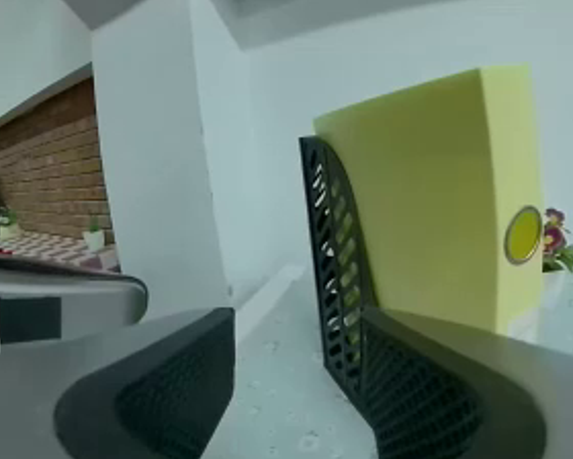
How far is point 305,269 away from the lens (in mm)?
762

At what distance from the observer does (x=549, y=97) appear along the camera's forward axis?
1.551 ft

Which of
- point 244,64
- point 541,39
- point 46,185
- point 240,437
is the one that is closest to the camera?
point 240,437

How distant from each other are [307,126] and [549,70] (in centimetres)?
55.3

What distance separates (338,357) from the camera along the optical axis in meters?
0.374

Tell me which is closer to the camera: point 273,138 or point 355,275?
point 355,275

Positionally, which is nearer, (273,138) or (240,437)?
(240,437)

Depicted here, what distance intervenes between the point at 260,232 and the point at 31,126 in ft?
4.882

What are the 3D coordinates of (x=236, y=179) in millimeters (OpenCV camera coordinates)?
(-121, -117, 727)

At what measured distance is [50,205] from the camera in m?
1.409

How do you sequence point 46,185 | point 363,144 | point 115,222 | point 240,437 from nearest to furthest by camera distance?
1. point 363,144
2. point 240,437
3. point 115,222
4. point 46,185

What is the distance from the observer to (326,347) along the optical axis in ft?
1.308

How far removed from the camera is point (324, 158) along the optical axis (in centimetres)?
29.6

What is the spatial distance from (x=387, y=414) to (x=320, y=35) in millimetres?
733

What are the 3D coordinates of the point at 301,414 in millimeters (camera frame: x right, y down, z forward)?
(17, 220, 356)

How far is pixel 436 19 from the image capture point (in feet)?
1.681

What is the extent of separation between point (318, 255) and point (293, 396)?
0.184 meters

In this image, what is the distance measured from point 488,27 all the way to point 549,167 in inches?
12.63

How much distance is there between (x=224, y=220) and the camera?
2.282ft

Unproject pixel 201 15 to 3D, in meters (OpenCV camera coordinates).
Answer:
(-0.201, -0.478, 0.581)

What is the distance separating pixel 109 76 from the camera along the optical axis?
0.714 metres

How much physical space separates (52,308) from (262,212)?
713 mm
